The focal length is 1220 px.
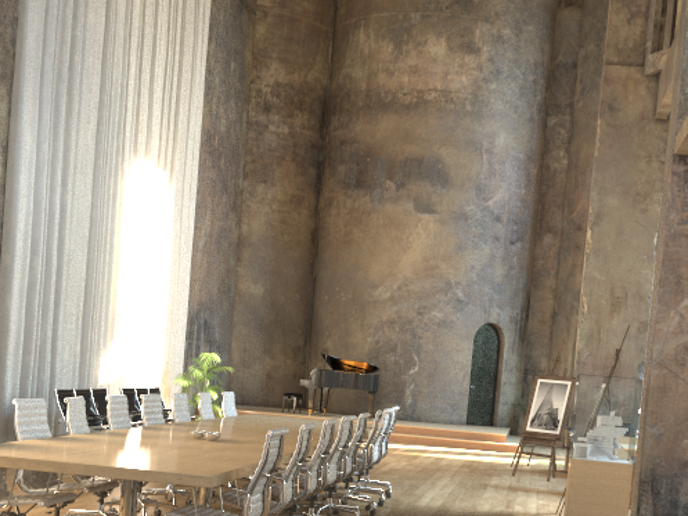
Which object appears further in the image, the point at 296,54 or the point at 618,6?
the point at 296,54

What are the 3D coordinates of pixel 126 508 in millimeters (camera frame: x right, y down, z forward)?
(-1385, 1584, 7657)

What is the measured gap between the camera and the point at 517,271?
27211mm

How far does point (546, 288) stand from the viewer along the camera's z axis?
27862mm

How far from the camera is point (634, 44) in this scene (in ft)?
64.9

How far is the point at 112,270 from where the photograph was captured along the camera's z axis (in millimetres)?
19049

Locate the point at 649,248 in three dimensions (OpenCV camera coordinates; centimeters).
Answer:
(484, -15, 1932)

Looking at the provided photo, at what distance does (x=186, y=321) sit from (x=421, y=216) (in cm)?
604

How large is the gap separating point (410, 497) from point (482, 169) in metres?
14.1

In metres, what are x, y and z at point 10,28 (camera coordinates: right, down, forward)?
(-4.08, -2.76, 15.85)

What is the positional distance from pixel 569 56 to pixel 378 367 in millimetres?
8337

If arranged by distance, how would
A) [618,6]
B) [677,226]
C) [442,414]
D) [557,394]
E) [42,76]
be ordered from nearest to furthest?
[677,226], [42,76], [557,394], [618,6], [442,414]

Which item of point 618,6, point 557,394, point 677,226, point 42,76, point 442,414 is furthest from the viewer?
point 442,414

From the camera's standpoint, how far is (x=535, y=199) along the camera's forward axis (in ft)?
91.1

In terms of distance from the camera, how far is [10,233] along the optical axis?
15720 millimetres

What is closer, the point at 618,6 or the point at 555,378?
the point at 555,378

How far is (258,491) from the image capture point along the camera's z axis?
738 cm

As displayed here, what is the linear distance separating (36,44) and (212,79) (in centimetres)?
859

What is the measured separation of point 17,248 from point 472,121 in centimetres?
1322

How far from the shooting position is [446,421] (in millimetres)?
26155

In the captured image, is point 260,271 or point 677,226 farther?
point 260,271

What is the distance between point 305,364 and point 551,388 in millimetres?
11293

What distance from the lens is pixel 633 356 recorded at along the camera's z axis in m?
19.2
